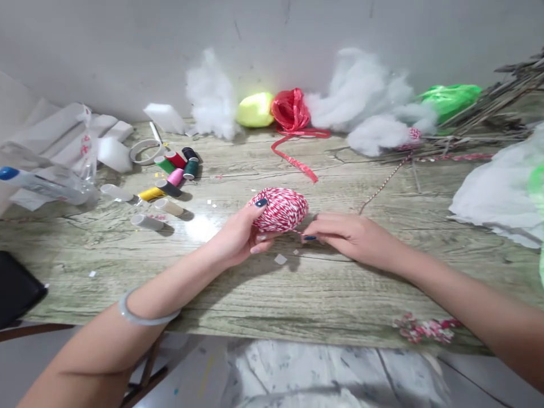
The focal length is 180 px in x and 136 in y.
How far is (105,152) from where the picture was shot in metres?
0.34

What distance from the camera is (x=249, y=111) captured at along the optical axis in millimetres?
388

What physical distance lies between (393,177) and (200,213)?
1.174ft

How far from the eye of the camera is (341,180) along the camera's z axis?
34.0 cm

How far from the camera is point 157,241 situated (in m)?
0.29

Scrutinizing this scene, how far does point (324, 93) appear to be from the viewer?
1.226 ft

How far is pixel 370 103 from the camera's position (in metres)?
0.33

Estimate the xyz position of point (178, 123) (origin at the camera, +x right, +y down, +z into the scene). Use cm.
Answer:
(-22.2, -25.3, 40.4)

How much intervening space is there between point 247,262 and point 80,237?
320mm

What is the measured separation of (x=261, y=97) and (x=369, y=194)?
349 millimetres

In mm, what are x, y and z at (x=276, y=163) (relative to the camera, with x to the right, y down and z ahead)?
(8, -110, 368)

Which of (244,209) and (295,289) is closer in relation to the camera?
(244,209)

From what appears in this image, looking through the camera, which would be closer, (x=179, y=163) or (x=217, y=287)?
(x=217, y=287)

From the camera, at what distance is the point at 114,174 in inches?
15.00

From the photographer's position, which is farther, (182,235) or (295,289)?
(182,235)

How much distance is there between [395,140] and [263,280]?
360mm

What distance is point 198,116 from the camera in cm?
39.5

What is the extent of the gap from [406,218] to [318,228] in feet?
0.57

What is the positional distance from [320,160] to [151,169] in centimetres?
36.9

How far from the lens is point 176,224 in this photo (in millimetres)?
308

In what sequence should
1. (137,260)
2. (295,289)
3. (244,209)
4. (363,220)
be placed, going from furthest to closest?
(137,260) → (295,289) → (363,220) → (244,209)

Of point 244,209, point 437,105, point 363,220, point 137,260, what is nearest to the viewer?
point 244,209

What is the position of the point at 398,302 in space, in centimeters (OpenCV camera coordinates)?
(15.7, 16.4, 23.6)
